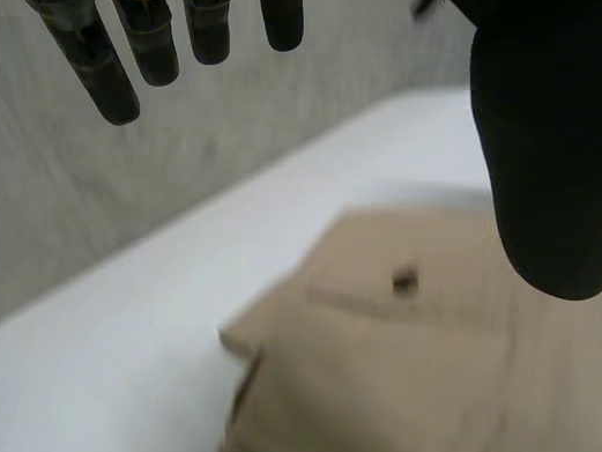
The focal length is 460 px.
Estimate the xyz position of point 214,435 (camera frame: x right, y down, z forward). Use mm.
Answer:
(-56, 136, 294)

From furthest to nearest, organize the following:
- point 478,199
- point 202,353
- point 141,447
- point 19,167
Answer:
point 19,167, point 478,199, point 202,353, point 141,447

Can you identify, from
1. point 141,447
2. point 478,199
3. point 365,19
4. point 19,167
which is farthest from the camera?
point 365,19

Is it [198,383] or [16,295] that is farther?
[16,295]

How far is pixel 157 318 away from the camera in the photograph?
444 millimetres

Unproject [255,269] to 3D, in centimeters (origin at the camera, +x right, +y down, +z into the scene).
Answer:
(-4.7, 4.5, 46.8)

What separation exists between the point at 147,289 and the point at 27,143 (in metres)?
0.25

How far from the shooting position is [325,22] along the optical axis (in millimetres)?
809

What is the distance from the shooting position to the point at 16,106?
0.55 meters

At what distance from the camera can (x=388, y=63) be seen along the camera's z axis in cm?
92.4

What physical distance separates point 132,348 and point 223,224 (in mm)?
237

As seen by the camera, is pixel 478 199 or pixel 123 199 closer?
pixel 478 199

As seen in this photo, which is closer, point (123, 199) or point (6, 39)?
point (6, 39)

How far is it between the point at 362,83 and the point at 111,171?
0.51m

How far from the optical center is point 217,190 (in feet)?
2.41

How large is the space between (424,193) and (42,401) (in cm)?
41.8

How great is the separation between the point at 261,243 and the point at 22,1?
406 millimetres

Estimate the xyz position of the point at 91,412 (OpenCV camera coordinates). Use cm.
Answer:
(-16.3, 14.5, 35.0)

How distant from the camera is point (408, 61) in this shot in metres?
0.96

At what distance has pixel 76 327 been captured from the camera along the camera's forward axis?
0.48 meters

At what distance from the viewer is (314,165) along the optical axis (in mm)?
709

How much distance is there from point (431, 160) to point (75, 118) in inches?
18.25

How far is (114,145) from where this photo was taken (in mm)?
624
